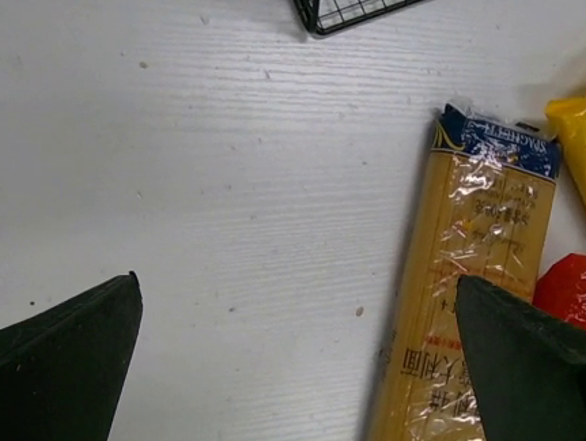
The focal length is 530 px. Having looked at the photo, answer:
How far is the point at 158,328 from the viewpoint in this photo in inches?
10.46

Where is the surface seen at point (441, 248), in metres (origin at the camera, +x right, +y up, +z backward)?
(0.080, -0.015, -0.285)

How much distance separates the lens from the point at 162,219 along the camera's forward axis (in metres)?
0.266

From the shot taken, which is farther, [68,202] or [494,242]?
[494,242]

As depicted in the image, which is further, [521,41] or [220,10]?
[521,41]

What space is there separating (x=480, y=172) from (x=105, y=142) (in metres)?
0.195

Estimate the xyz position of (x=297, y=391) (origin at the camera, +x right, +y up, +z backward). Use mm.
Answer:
(2, -91, -283)

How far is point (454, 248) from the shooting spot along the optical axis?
0.284 m

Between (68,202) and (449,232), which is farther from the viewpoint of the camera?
(449,232)

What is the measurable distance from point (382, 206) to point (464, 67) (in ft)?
0.317

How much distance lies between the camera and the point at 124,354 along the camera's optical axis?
0.141 m

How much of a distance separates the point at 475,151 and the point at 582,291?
0.325 ft

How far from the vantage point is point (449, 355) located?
0.923 feet

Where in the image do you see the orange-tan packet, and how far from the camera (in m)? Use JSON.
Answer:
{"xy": [433, 327], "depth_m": 0.281}

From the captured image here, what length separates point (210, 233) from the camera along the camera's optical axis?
27.2cm

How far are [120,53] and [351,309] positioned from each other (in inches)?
6.92

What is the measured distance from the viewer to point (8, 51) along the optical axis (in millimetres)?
248

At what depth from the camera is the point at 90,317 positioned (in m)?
0.120
